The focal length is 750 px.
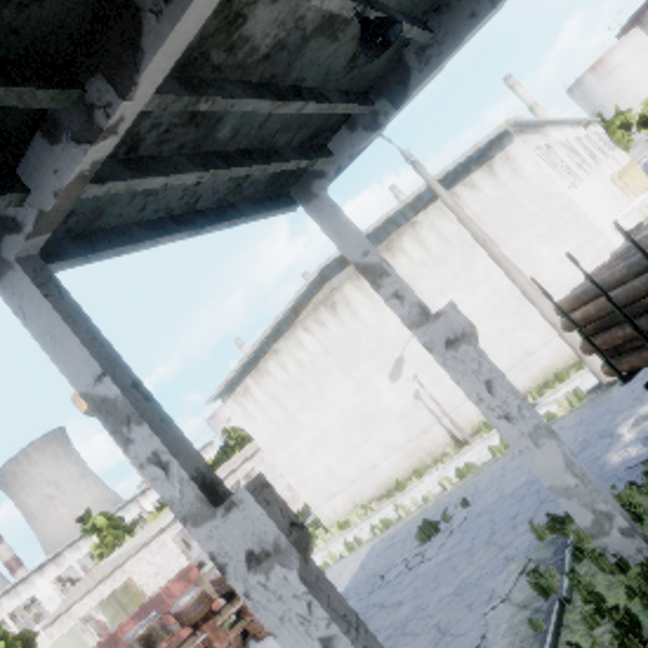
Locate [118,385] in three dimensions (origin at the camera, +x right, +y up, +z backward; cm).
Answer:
(-174, -52, -612)

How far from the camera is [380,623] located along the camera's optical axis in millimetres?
17919

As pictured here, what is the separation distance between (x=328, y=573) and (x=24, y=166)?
76.6ft

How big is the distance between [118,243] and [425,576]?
44.4 feet

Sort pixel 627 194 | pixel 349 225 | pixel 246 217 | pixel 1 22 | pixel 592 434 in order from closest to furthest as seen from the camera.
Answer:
pixel 1 22 → pixel 246 217 → pixel 349 225 → pixel 592 434 → pixel 627 194

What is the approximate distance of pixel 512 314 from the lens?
93.7 feet

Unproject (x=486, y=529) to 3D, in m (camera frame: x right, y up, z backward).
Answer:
(3.83, -5.04, -18.73)

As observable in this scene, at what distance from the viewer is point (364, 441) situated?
105ft

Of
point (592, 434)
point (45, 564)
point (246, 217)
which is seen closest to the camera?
point (246, 217)

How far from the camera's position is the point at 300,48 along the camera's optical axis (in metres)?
8.77

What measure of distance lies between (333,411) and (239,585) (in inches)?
1026

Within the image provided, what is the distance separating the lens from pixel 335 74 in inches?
407

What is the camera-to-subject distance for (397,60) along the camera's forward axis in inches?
458

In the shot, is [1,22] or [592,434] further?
[592,434]

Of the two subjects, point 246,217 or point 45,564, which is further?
point 45,564

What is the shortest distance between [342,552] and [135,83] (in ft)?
80.0

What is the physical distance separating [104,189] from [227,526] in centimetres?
331

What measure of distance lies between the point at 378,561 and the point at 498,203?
13221 millimetres

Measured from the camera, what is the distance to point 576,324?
14403mm

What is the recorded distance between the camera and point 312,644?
5.96 meters

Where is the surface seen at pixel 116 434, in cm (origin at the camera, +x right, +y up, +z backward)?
(-179, -95, -621)

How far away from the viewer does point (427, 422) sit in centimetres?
3068
